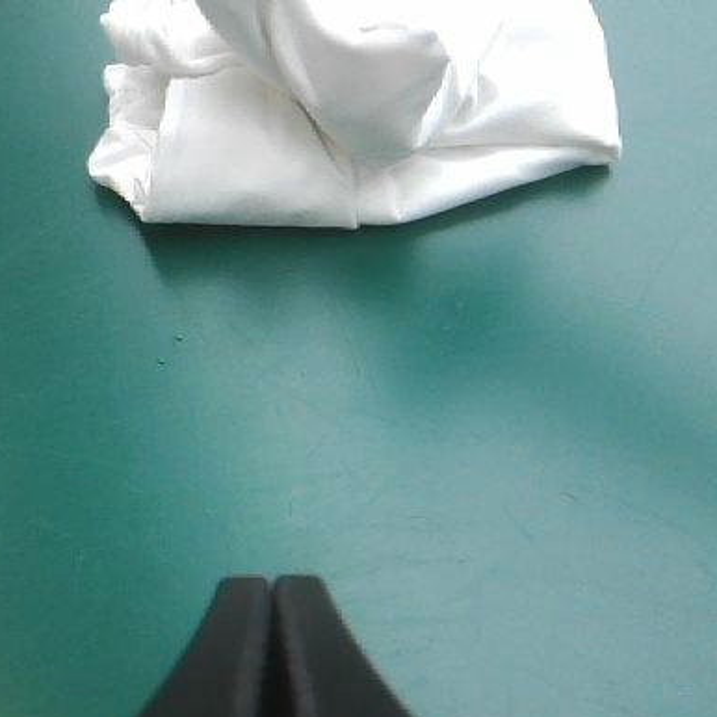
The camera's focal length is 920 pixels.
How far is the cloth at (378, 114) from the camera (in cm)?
42.6
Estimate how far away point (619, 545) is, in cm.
35.4
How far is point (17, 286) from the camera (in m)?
0.418
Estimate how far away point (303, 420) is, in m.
0.382
